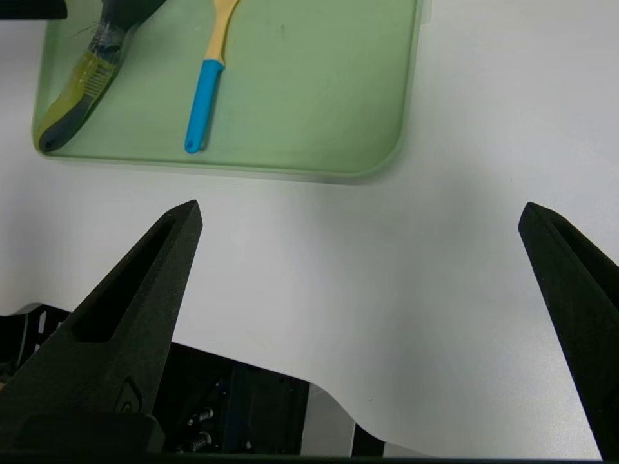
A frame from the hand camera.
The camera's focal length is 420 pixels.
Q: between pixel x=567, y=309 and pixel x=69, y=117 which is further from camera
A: pixel x=69, y=117
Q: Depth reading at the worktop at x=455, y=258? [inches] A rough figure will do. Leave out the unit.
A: 10
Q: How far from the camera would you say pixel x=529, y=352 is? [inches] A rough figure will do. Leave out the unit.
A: 9
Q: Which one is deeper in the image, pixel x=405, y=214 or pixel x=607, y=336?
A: pixel x=405, y=214
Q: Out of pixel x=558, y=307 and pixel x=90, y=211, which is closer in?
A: pixel x=558, y=307
